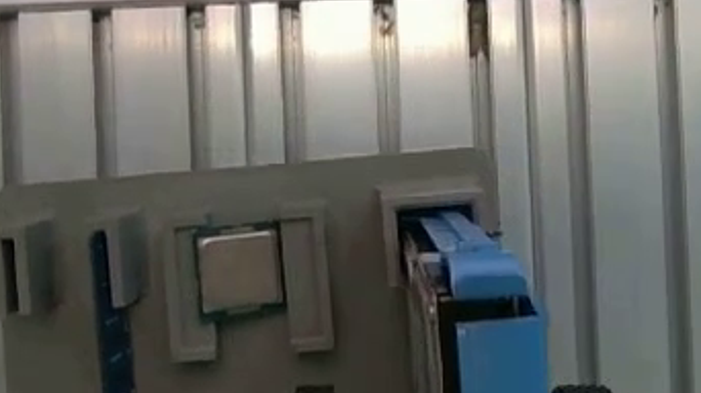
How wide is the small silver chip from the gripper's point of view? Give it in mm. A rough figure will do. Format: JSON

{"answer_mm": 31}

